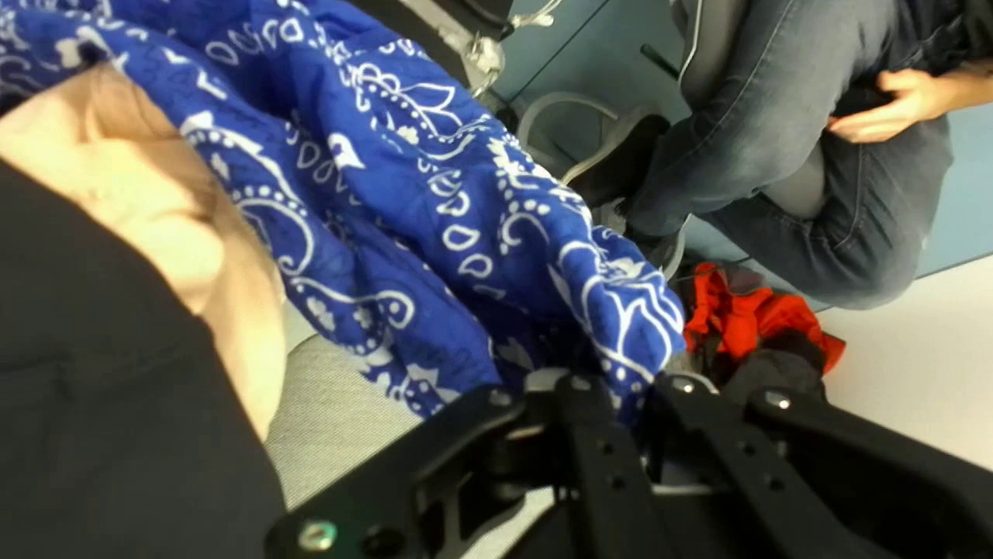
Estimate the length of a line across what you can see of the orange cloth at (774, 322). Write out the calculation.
Actual size ≈ 36.8 cm
Endpoints: (695, 306), (825, 333)
Apparent size = √((825 − 695)² + (333 − 306)²) = 133 px
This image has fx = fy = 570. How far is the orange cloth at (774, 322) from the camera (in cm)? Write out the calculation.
Distance from the camera = focal length × actual size ÷ apparent size = 570 × 36.8 ÷ 133 = 157.7 cm
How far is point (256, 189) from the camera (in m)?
0.146
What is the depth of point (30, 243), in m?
0.125
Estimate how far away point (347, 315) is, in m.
0.154
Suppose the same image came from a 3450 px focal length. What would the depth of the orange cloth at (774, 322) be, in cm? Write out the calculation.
Distance from the camera = focal length × actual size ÷ apparent size = 3450 × 36.8 ÷ 133 = 954.6 cm
